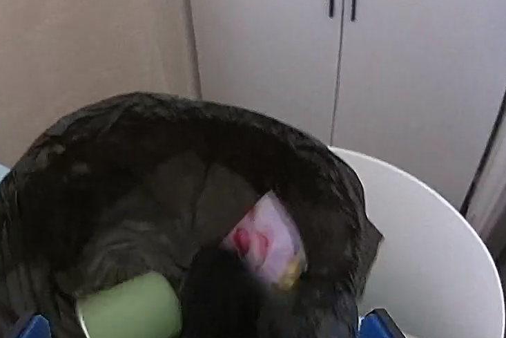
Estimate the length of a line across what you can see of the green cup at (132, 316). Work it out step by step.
True span ≈ 8.3 cm
Endpoints: (85, 335), (178, 298)
Apparent span = √((178 - 85)² + (335 - 298)²) = 100 px
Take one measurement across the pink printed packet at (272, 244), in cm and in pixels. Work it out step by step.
True span ≈ 4.8 cm
Endpoints: (250, 268), (294, 222)
Apparent span = √((294 - 250)² + (268 - 222)²) = 64 px
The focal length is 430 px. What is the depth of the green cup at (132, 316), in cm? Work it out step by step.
Depth = focal length · true span / apparent span = 430 · 8.3 / 100 = 35.7 cm
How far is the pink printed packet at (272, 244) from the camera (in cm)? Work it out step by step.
Depth = focal length · true span / apparent span = 430 · 4.8 / 64 = 32.2 cm
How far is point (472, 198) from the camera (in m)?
1.186
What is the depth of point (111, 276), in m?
0.400
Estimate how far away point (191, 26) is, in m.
1.357
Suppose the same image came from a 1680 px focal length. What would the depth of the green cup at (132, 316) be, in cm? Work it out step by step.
Depth = focal length · true span / apparent span = 1680 · 8.3 / 100 = 139.4 cm
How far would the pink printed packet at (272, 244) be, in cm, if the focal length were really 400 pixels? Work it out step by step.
Depth = focal length · true span / apparent span = 400 · 4.8 / 64 = 30.0 cm
